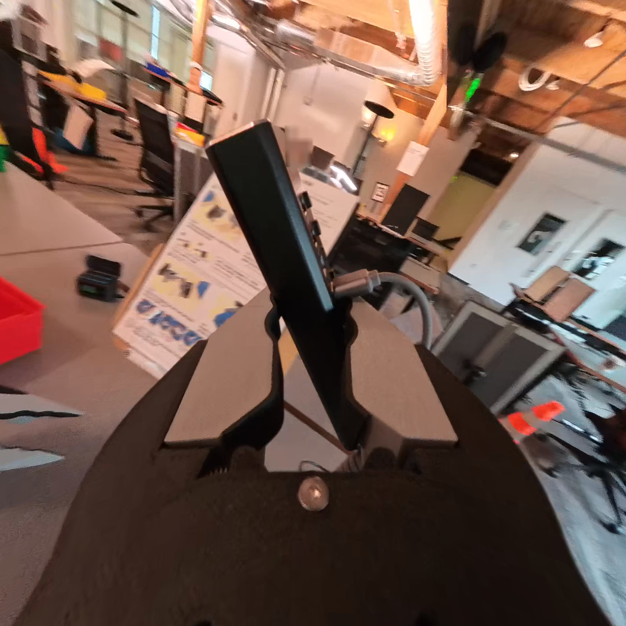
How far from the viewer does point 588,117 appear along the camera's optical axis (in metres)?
4.23

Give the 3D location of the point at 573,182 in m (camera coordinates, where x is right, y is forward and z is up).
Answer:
(4.924, 4.973, 2.467)

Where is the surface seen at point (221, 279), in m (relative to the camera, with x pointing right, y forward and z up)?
(-0.169, 0.488, 0.062)

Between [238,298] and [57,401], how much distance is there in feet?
1.18

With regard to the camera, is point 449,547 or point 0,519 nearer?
point 449,547

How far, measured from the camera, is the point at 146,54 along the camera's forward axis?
4571 millimetres

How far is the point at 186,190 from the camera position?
0.93m

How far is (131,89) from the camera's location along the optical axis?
474.0cm

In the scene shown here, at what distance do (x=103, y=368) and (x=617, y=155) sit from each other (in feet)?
24.75

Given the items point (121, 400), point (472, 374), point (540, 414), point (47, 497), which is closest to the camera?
point (47, 497)

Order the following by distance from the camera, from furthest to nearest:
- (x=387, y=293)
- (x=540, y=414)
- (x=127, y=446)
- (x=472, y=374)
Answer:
(x=387, y=293) → (x=540, y=414) → (x=472, y=374) → (x=127, y=446)

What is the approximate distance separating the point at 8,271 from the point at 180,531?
3.074 ft

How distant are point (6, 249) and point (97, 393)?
1.799 feet

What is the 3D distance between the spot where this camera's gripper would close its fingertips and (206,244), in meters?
0.42

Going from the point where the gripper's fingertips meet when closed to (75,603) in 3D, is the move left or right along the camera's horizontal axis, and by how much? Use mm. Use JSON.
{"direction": "left", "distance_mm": 34}

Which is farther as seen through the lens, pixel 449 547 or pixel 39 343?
pixel 39 343

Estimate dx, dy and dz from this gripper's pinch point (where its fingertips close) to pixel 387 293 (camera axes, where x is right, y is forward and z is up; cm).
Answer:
(54.9, 178.1, 12.6)

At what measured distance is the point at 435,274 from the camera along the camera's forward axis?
8.536ft

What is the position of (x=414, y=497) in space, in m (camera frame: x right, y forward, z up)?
(0.019, 0.049, -0.035)

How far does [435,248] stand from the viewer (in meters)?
3.83

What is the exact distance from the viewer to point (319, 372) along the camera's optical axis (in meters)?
0.13

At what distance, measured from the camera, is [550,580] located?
0.04m

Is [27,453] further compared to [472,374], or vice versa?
[472,374]

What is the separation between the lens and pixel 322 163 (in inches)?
109.14

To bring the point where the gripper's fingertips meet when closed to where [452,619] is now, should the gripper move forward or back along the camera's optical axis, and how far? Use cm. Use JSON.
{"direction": "back", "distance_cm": 11.6}

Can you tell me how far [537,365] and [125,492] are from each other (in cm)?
86.8

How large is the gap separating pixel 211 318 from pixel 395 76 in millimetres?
5669
